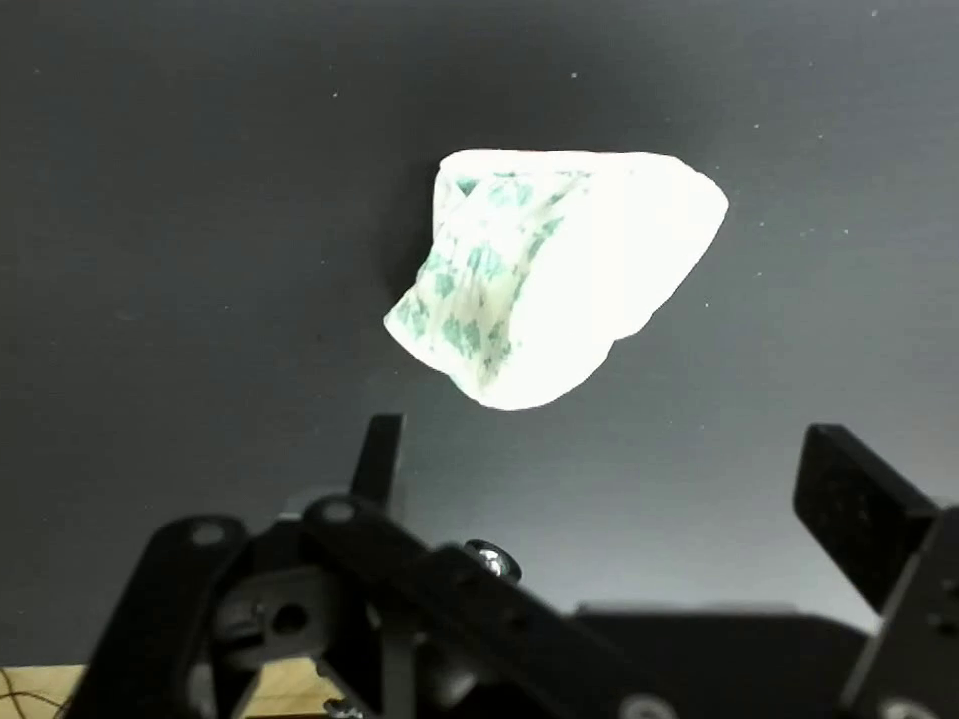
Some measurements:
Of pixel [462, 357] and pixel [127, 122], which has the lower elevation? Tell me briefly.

The one that's lower is pixel [127, 122].

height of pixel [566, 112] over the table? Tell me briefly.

Measured up from the table, pixel [566, 112] is at 0.0 cm.

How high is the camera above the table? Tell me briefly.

The lens's height over the table is 38.4 cm.

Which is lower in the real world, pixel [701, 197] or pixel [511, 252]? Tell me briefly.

The one that's lower is pixel [701, 197].

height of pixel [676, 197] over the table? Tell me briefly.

Pixel [676, 197] is 2.6 cm above the table.

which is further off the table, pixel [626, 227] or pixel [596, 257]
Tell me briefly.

The one that's higher is pixel [596, 257].

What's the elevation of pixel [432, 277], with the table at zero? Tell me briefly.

Relative to the table, the height of pixel [432, 277] is 4.6 cm.

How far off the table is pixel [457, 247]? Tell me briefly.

Measured up from the table, pixel [457, 247] is at 4.7 cm.

